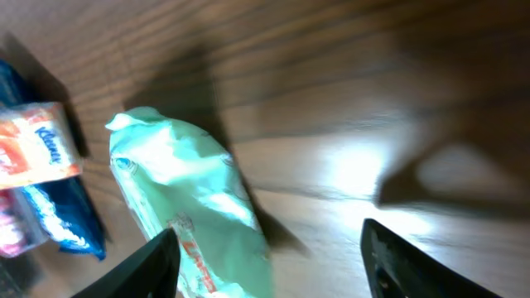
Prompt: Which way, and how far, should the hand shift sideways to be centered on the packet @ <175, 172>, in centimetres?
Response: 3.9 centimetres left.

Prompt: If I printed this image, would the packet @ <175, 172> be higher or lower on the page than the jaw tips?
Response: Higher.

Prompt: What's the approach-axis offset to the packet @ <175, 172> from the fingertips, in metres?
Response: Approximately 0.033 metres.

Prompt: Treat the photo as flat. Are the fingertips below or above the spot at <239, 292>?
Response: Above.

